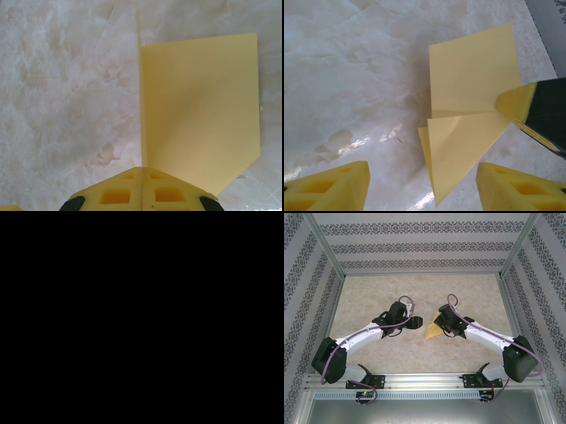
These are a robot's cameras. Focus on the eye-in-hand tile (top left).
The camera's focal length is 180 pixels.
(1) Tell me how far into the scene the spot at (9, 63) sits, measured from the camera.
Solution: 42.2 cm
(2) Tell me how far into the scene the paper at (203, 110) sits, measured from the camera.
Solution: 17.3 cm
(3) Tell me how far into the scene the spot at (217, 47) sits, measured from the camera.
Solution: 16.8 cm
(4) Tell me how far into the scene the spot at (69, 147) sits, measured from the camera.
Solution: 30.4 cm
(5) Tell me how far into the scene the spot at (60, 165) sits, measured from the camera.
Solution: 32.3 cm
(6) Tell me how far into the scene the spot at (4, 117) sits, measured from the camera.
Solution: 45.1 cm
